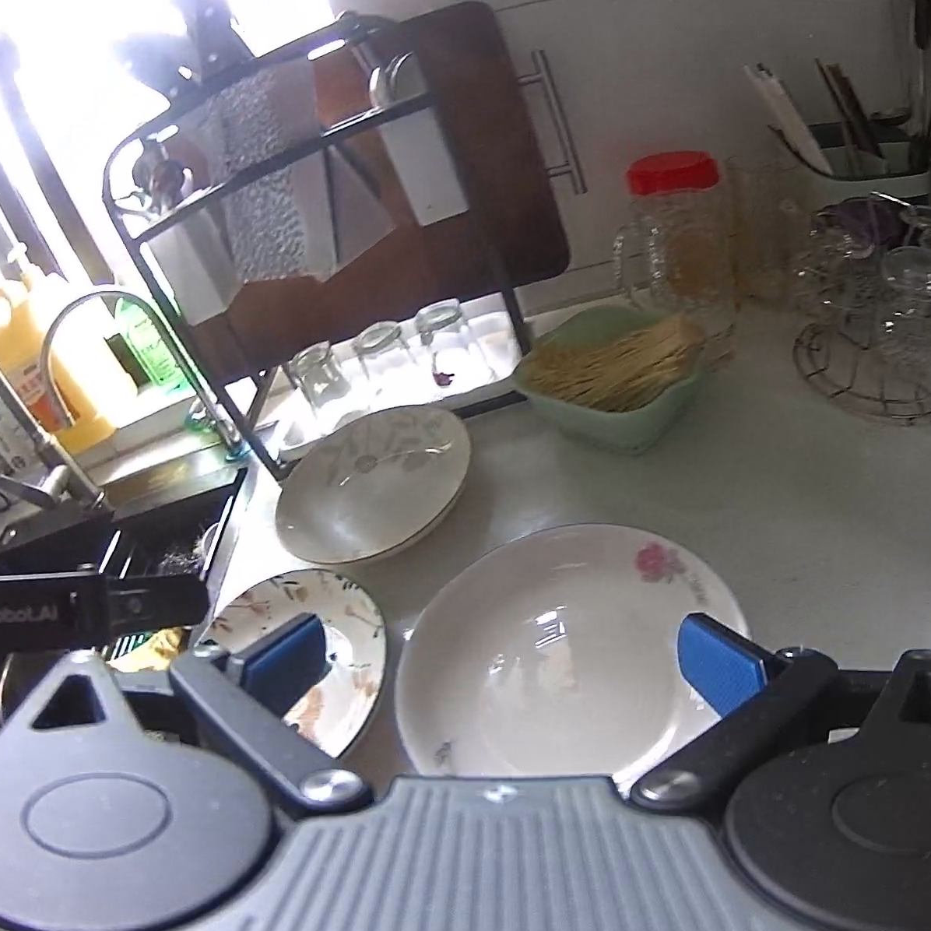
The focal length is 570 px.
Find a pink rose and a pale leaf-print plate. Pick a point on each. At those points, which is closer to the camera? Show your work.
Pink rose: pixel (657, 562), depth ≈ 34.2 cm
Pale leaf-print plate: pixel (377, 475), depth ≈ 52.0 cm
Compare the depths: 34.2 < 52.0
Answer: pink rose
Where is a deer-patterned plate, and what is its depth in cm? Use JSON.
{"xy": [346, 614], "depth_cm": 40.3}
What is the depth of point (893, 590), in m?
0.30
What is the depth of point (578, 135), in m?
0.50
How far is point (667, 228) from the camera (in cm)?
43.6
